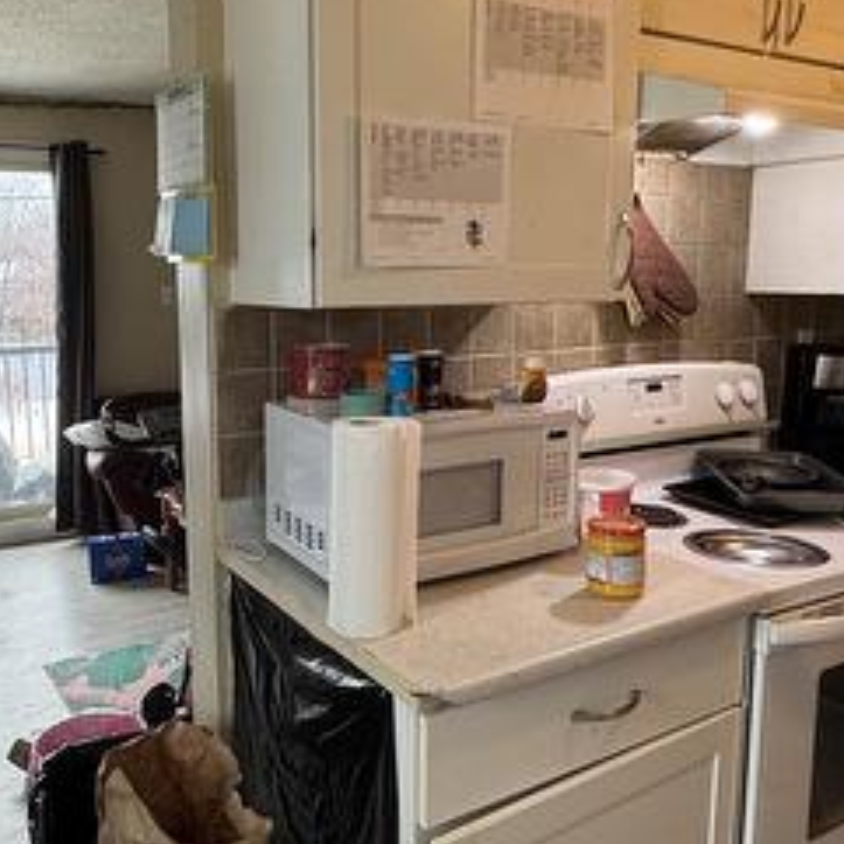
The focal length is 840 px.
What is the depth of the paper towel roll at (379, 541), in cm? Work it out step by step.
Edges: (377, 417), (370, 639)
Real size: about 29.4 cm
Size in pixels = sqrt((377 - 370)^2 + (639 - 417)^2) = 222 px
Distance = focal length * real size / size in pixels = 840 * 29.4 / 222 = 111.2 cm
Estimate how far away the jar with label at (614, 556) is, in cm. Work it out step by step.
Edges: (616, 514), (616, 600)
Real size: about 12.8 cm
Size in pixels = 600 - 514 = 86 px
Distance = focal length * real size / size in pixels = 840 * 12.8 / 86 = 125.0 cm
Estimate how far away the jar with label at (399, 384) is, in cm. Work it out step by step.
Edges: (401, 352), (401, 417)
Real size: about 10.1 cm
Size in pixels = 417 - 352 = 65 px
Distance = focal length * real size / size in pixels = 840 * 10.1 / 65 = 130.5 cm
